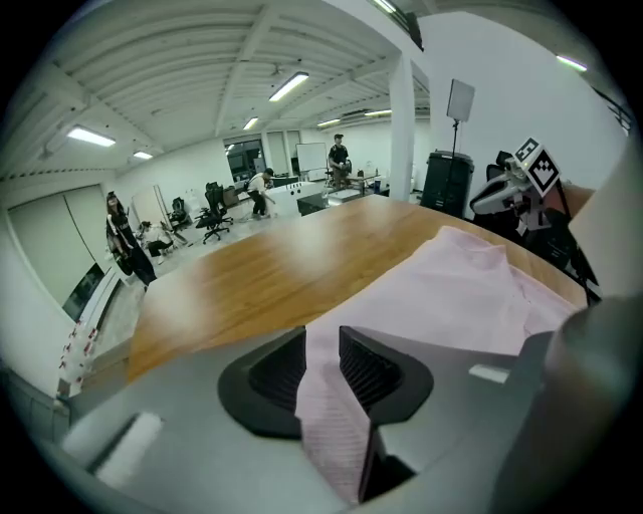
point-to-point distance the surface at (264, 329)–the surface at (385, 312) (m)	0.183
the surface at (331, 241) observed depth (m)	0.393
measured depth of the surface at (457, 298) (m)	0.203
distance camera to the surface at (312, 155) (m)	4.588
the surface at (407, 323) distance to camera (m)	0.189
further back: the surface at (385, 312) or the surface at (255, 179)	surface at (255, 179)
the surface at (407, 323) to the surface at (457, 298) straight line (m)	0.115
range to the surface at (264, 329) (m)	0.207
